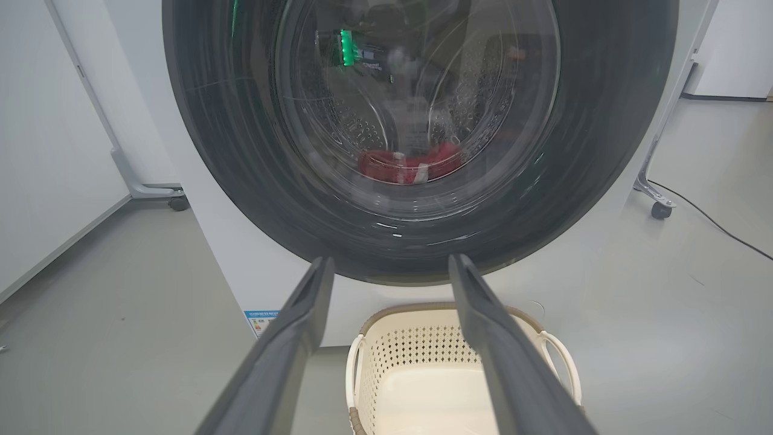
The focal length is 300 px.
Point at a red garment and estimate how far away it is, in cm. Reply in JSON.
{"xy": [384, 165], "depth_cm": 42.8}
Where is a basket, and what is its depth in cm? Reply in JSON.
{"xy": [417, 390], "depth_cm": 47.3}
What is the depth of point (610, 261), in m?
0.73
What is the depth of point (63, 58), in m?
0.70
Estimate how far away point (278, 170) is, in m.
0.33
